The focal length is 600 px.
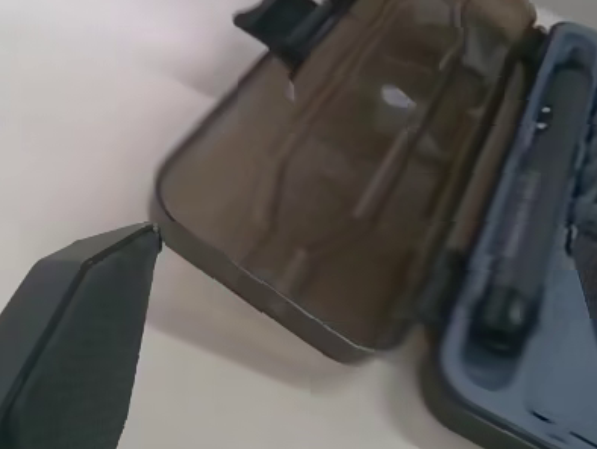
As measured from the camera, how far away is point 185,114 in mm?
208

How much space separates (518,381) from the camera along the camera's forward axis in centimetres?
15.8

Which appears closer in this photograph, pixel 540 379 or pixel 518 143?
pixel 540 379

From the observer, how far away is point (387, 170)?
0.672ft

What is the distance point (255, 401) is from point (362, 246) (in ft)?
0.186

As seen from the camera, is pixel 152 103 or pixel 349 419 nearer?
pixel 349 419

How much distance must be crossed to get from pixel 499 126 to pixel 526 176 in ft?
0.113

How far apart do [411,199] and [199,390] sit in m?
0.093

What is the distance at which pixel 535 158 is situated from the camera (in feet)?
0.658

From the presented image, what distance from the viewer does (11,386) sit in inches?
2.33

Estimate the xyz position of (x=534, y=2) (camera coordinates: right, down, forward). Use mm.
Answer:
(123, -116, 303)

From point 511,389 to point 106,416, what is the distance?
0.371 feet

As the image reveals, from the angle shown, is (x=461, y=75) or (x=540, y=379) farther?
(x=461, y=75)

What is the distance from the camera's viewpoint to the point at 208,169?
0.186 metres

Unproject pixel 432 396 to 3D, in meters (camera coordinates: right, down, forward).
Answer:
(0.036, 0.046, 0.160)

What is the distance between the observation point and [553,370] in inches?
6.35

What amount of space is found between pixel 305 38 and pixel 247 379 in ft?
0.411

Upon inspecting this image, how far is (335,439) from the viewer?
0.155 metres

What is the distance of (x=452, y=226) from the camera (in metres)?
0.193

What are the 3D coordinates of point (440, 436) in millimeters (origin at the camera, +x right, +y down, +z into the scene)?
(38, 56, 160)

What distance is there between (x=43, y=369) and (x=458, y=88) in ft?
0.682
